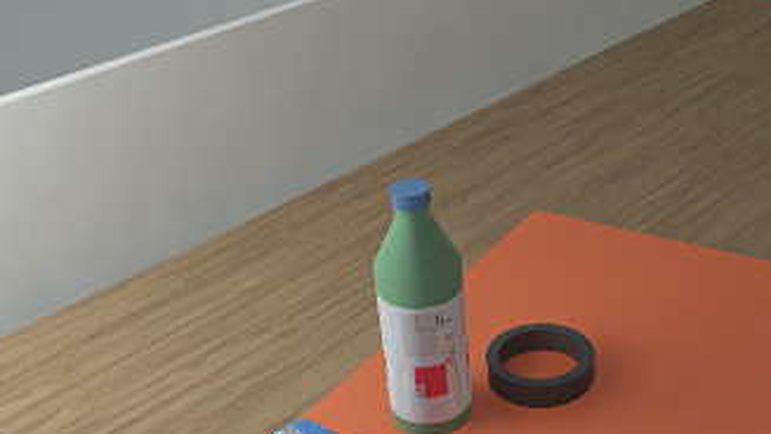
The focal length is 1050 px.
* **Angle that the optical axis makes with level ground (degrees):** 27°
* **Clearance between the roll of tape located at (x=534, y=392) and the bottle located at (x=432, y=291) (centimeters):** 2.4 cm
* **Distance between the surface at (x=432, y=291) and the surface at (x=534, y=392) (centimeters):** 15.0 cm
